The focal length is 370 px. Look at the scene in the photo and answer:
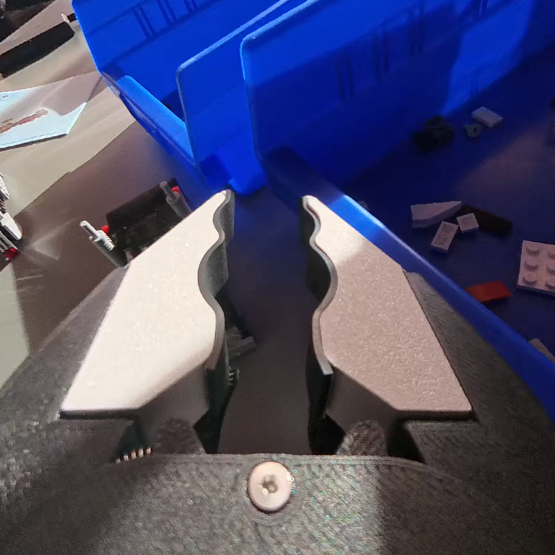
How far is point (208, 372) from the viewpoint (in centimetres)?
7.3

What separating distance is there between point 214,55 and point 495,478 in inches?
6.80

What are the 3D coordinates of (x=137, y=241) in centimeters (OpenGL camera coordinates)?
(-6.8, 1.9, -17.5)

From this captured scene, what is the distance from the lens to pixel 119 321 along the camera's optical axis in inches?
3.17

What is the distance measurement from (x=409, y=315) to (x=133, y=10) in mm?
348

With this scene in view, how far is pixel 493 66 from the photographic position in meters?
0.22

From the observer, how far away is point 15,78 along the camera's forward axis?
49.3cm

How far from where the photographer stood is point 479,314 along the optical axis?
118mm

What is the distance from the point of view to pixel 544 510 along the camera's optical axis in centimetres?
5.8

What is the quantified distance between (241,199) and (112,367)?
0.19m

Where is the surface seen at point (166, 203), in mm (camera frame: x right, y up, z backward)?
(-56, 39, -180)

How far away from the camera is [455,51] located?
199 millimetres

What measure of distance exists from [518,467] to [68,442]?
0.07m

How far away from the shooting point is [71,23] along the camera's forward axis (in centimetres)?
55.0

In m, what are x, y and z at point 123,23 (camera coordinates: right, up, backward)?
(-0.134, 0.220, -0.289)

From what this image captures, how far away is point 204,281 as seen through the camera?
93 mm
